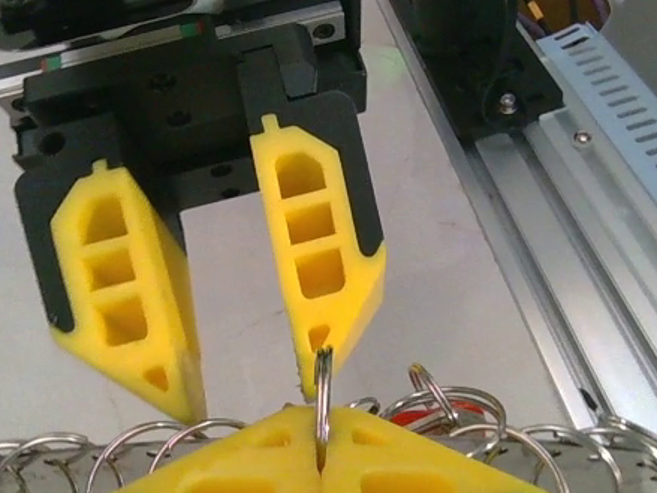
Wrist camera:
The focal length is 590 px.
real distance point (68, 149) to point (593, 420): 0.241 meters
3D dist point (572, 247) to point (234, 225): 0.202 meters
estimated 3D distance, point (594, 141) to point (20, 125): 0.312 meters
closest between point (593, 420) and point (572, 247): point (593, 420)
